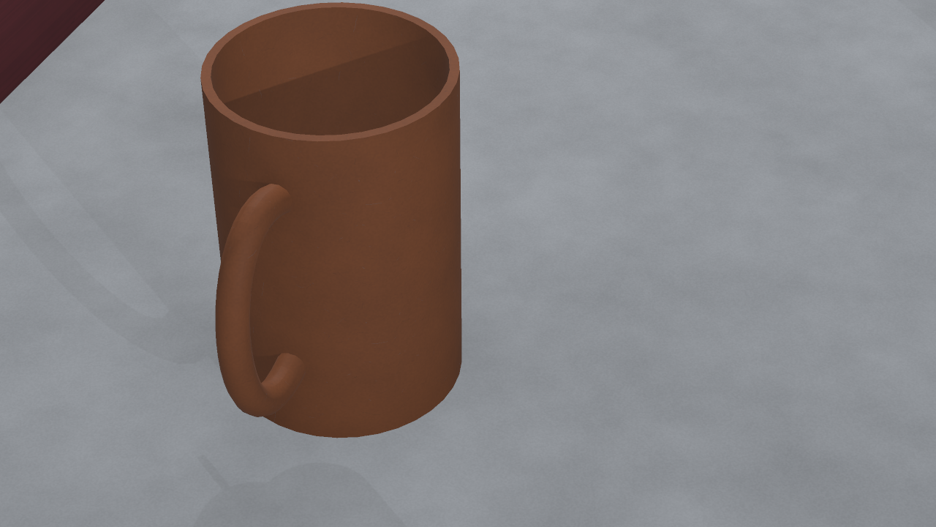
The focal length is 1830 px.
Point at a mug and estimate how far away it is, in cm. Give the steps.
Pixel: (336, 216)
Edges: (216, 221), (460, 218)
Apparent size = √((460 − 216)² + (221 − 218)²) = 244 px
Actual size ≈ 7.4 cm
Depth = focal length × actual size ÷ apparent size = 1830 × 7.4 ÷ 244 = 55.5 cm
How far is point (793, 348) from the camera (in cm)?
61.7
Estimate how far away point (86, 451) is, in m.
0.579
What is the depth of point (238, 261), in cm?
50.9
